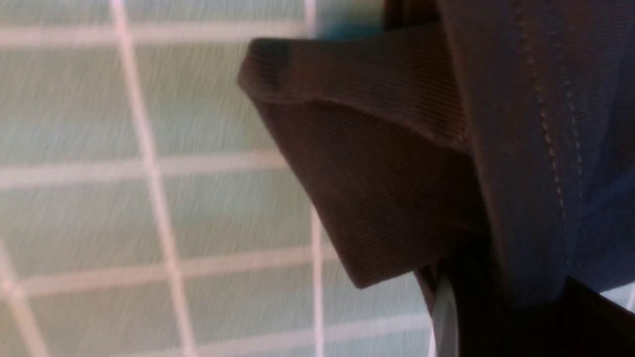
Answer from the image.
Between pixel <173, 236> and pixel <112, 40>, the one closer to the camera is pixel <112, 40>.
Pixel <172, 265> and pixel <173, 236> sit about 0.4 inches from each other.
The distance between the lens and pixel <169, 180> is 5.0 inches.
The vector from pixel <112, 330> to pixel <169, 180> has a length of 2.2 inches.
